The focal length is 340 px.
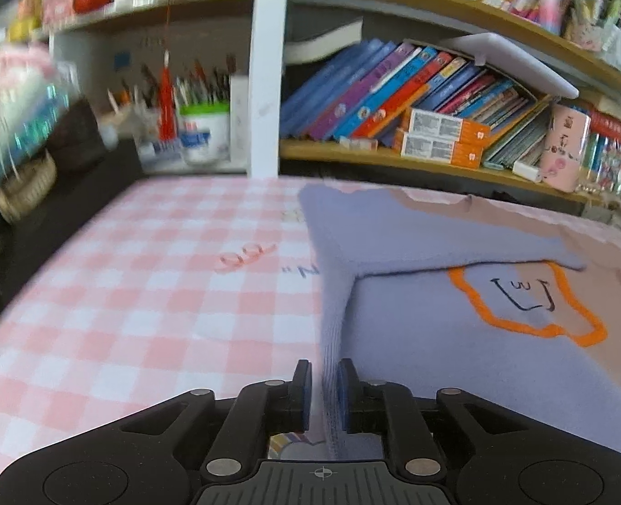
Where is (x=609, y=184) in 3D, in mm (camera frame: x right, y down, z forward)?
(684, -181, 546)

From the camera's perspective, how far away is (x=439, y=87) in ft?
1.659

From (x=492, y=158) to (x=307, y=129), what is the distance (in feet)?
1.129

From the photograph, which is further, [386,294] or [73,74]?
[73,74]

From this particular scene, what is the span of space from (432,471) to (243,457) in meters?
0.038

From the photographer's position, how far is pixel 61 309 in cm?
20.8

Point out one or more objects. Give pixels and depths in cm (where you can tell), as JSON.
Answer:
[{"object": "basket", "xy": [24, 190]}, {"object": "pink checked tablecloth", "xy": [119, 313], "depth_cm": 21.3}]

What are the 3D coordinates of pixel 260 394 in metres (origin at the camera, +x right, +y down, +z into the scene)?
(-0.014, 0.039, 0.088)

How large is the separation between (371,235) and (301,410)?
0.797ft

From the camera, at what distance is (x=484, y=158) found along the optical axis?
21.94 inches

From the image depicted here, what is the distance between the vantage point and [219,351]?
0.191 meters

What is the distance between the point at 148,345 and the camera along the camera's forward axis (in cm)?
18.9

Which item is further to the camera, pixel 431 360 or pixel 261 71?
pixel 261 71

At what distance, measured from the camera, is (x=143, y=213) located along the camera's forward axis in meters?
0.362

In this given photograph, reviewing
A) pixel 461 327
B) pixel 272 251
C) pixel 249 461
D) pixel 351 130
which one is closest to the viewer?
pixel 249 461

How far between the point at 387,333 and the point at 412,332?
16 millimetres

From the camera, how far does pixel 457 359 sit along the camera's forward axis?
0.178 m

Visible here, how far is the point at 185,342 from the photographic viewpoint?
0.641 ft
